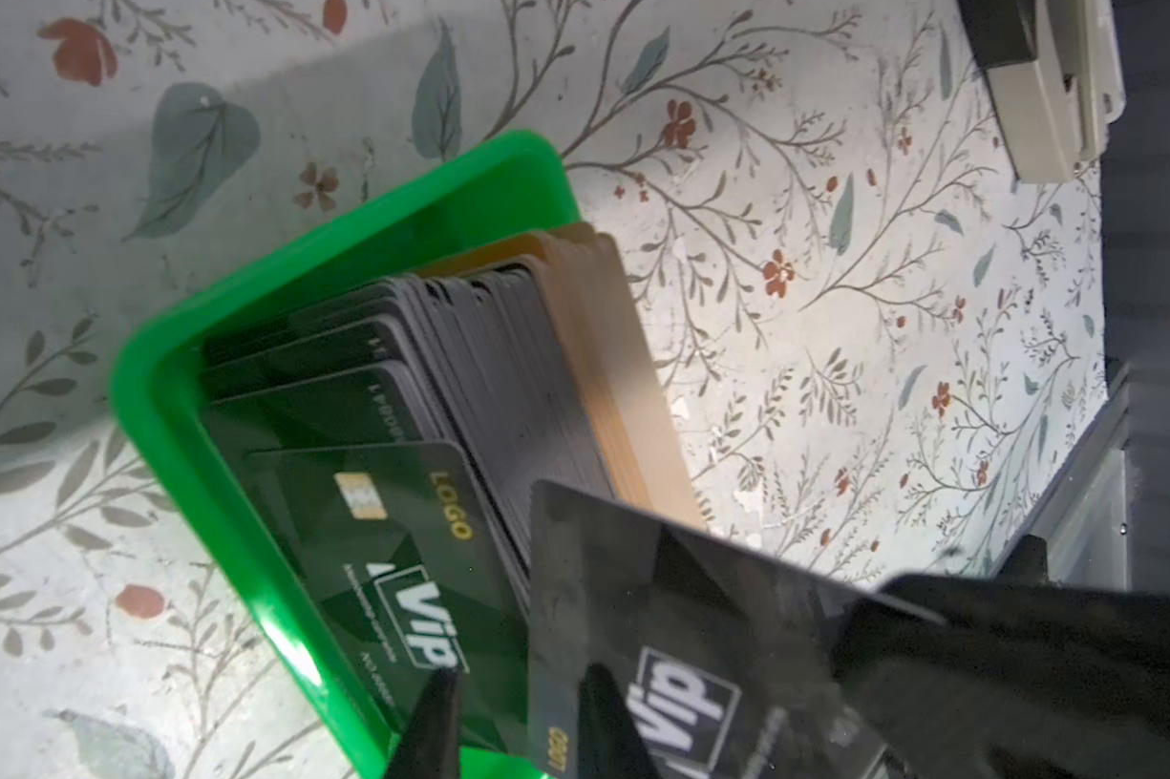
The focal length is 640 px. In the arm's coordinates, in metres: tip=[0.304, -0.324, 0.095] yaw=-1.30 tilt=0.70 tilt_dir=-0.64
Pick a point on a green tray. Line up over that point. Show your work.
Green tray: at (156, 401)
Where the gripper would land: (370, 580)
Offset right in the image ≈ -0.041 m
Offset up in the image ≈ 0.042 m
Image right, in the arm's axes = (cos(yaw), sin(yaw)) = (cos(-1.30), sin(-1.30)) = (0.267, -0.964)
Image up, in the arm's axes = (-sin(yaw), cos(yaw)) = (0.964, 0.267)
Move = offset right × image right + offset up × image up = -0.041 × (0.267, -0.964) + 0.042 × (0.964, 0.267) = (0.030, 0.051) m
New position = tip + move = (0.304, -0.324) + (0.030, 0.051) = (0.334, -0.273) m
Distance to move = √(0.030² + 0.051²) = 0.059 m
Lined up before moving (within 0.02 m)? 0.059 ≥ 0.02, so no
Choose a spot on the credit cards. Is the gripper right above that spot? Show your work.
Credit cards: at (491, 360)
Where the gripper would land: (370, 580)
Offset right in the image ≈ 0.016 m
Offset up in the image ≈ 0.045 m
Image right, in the arm's axes = (cos(yaw), sin(yaw)) = (cos(-1.30), sin(-1.30)) = (0.267, -0.964)
Image up, in the arm's axes = (-sin(yaw), cos(yaw)) = (0.964, 0.267)
Move = offset right × image right + offset up × image up = 0.016 × (0.267, -0.964) + 0.045 × (0.964, 0.267) = (0.048, -0.003) m
New position = tip + move = (0.304, -0.324) + (0.048, -0.003) = (0.352, -0.327) m
Distance to move = √(0.048² + (-0.003)²) = 0.048 m
Lined up (within 0.02 m)? 0.048 ≥ 0.02, so no
